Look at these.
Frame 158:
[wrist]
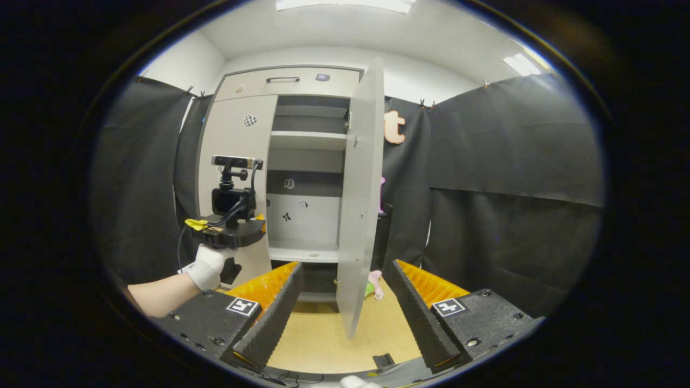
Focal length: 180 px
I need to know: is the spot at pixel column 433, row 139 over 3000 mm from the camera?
no
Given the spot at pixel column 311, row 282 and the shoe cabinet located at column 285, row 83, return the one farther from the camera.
the spot at pixel column 311, row 282
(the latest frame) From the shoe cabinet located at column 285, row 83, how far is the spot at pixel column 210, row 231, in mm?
556 mm
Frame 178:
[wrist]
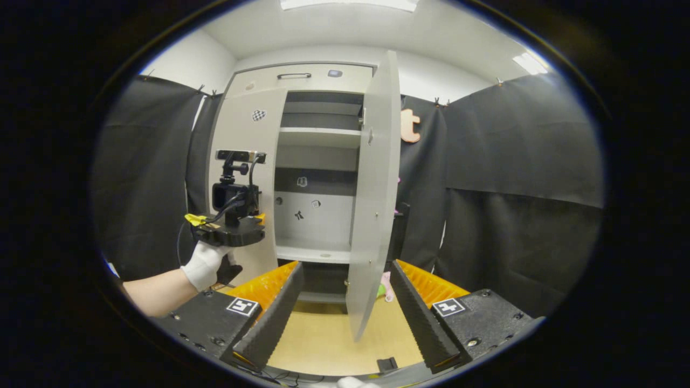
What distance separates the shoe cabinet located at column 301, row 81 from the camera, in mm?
436 mm
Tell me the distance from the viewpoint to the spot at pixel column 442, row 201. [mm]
1135 mm
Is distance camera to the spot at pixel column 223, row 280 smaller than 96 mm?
no
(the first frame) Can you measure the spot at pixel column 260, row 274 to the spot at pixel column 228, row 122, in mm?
611 mm
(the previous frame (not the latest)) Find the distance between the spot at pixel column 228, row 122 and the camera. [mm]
414 mm
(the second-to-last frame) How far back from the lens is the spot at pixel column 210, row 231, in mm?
197 mm
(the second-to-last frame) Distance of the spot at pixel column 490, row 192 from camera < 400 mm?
no
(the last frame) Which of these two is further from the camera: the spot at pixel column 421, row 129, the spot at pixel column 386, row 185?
the spot at pixel column 421, row 129
